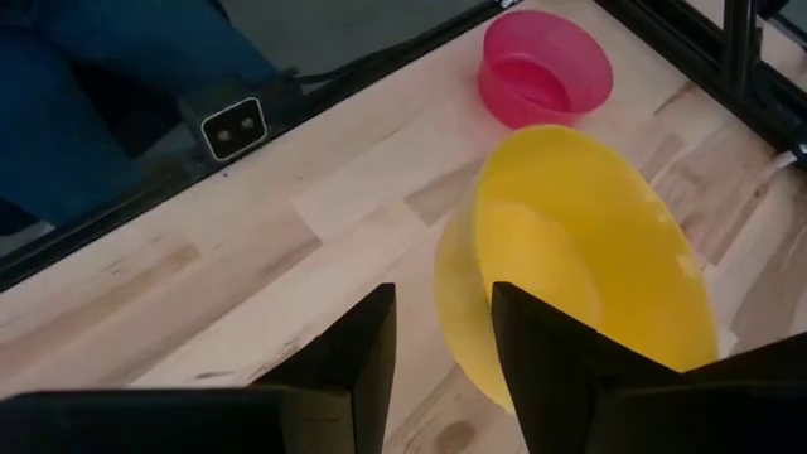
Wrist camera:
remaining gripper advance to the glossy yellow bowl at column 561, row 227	9 cm
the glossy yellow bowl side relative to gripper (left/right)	right
